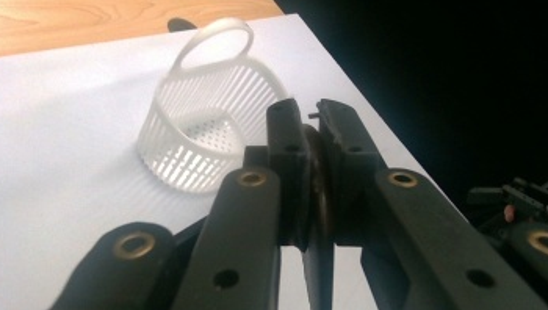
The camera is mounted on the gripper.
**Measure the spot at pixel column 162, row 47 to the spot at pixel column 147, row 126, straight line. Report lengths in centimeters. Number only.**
16.6

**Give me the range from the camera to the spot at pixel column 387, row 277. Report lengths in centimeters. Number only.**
7.4

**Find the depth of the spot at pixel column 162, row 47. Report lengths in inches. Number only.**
16.6

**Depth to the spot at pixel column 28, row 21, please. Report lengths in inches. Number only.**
14.6

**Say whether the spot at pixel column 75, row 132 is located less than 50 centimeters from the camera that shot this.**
Yes

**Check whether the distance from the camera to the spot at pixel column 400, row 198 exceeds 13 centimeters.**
No

